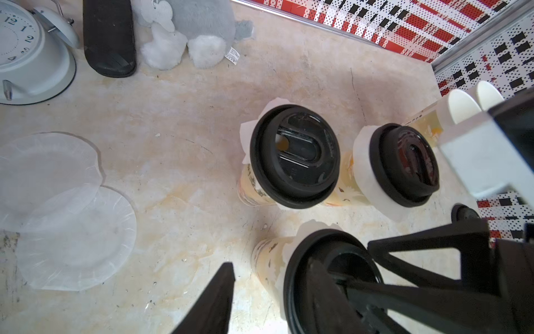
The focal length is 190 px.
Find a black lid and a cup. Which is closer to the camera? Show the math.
Black lid: pixel (297, 169), depth: about 15.1 cm
Cup: pixel (457, 106), depth: about 29.4 cm
Compare the depths: 15.1 < 29.4
Closer: black lid
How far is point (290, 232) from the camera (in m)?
0.33
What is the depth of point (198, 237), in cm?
27.9
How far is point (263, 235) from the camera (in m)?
0.31
